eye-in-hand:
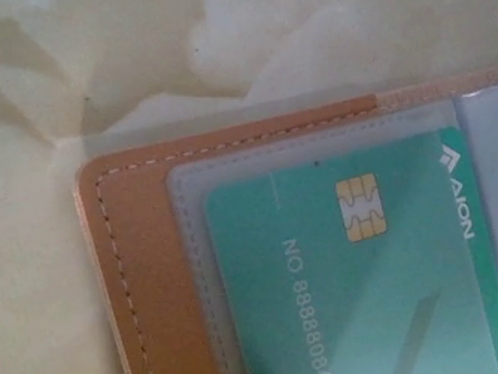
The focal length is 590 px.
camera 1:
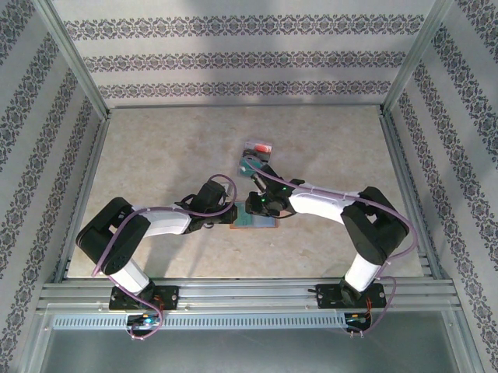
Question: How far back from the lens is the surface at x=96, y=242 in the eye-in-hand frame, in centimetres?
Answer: Approx. 9.0cm

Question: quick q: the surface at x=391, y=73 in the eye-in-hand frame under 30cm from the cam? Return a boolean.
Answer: True

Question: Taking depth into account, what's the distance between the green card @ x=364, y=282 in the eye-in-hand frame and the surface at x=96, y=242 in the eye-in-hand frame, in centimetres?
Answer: Approx. 4.6cm

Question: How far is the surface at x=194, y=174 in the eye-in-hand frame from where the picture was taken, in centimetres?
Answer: Approx. 9.4cm

